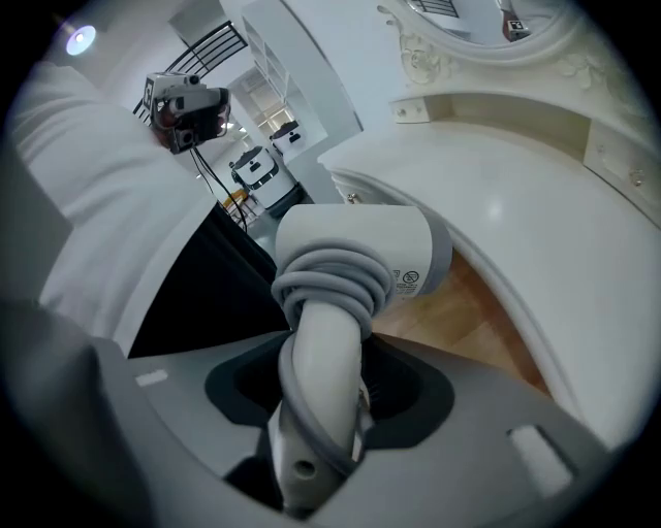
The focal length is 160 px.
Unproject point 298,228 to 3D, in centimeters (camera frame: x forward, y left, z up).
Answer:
(9.8, 2.0, 2.1)

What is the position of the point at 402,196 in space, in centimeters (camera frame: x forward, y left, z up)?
(21.2, -10.7, 9.6)

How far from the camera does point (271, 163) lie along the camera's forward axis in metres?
1.931

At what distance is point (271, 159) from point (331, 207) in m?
2.473

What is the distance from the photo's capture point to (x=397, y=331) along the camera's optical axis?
0.226m

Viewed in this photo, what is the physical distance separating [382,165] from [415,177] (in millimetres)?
98

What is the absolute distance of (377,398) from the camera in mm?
71

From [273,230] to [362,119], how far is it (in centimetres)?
185.8

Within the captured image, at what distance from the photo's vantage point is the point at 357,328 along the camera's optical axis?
7.9 centimetres

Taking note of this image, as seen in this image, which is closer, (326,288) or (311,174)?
(326,288)

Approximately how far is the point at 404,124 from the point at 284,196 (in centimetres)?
214.6

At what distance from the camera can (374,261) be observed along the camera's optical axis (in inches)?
3.26

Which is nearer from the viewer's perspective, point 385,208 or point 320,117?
point 385,208

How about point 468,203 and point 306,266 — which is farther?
point 468,203

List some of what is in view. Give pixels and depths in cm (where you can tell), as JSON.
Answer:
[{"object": "hair dryer", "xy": [356, 257], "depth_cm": 8.1}, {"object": "grey cord", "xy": [331, 283]}, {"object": "drawer", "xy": [632, 173]}]

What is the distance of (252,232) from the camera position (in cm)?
268.5

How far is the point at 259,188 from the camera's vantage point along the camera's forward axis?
2059 mm

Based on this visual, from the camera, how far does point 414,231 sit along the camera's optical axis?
0.096 m
